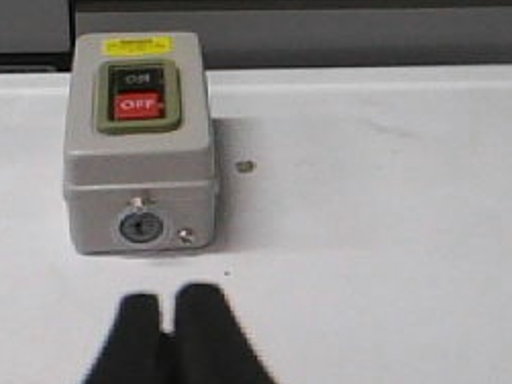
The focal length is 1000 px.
Could you tell me the width of the grey switch box located at (141, 184)?
(A) 88 mm
(B) 142 mm
(C) 55 mm
(C)

Give the depth of the grey switch box located at (141, 184) relative to the camera.
(A) 375 mm
(B) 647 mm
(C) 218 mm
(A)

